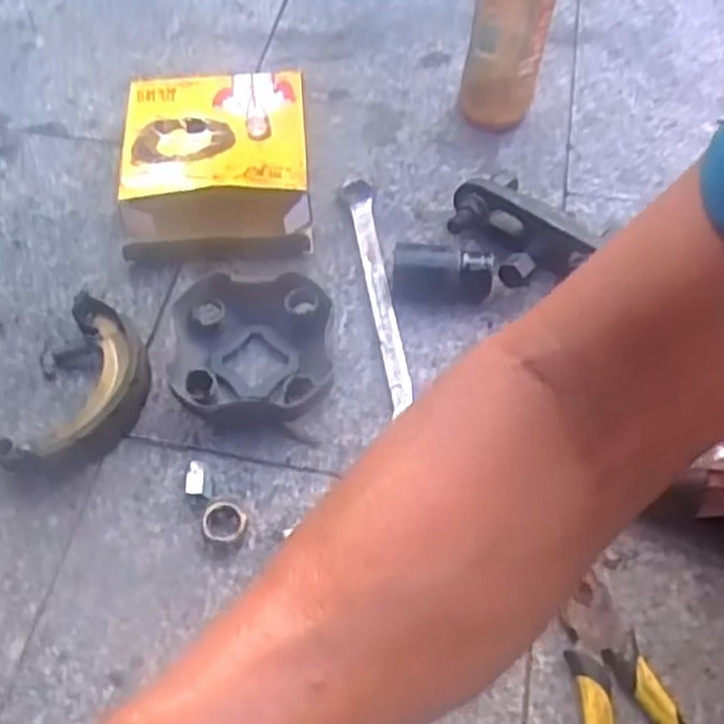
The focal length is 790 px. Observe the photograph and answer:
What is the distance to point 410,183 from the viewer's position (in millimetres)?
692

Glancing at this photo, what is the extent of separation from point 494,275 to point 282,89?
0.861 feet

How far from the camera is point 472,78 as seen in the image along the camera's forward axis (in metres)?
0.676

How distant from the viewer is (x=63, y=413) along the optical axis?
567mm

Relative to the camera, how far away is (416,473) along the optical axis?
9.22 inches

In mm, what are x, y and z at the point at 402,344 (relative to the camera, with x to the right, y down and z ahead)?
(31, -13, 604)

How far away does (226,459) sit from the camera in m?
0.546

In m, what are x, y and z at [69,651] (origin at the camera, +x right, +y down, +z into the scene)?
(-0.179, 0.177, 0.470)

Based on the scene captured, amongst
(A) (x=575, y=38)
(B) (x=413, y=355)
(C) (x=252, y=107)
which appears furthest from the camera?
(A) (x=575, y=38)

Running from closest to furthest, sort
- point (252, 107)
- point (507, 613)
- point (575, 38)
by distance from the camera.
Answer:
1. point (507, 613)
2. point (252, 107)
3. point (575, 38)

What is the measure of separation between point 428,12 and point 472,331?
1.195 feet

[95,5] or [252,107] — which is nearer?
[252,107]

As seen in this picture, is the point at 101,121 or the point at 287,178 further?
the point at 101,121

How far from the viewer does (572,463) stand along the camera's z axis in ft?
0.770

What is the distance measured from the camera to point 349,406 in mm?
571

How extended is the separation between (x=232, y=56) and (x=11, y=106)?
0.213m

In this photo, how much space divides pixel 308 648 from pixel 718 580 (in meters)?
0.380

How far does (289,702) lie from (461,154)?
0.575 metres

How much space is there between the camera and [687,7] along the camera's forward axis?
0.826 metres

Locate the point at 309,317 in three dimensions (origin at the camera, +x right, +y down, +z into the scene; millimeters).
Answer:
(-39, -33, 593)

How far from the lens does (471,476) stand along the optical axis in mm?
233

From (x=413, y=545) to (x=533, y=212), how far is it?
0.463 meters
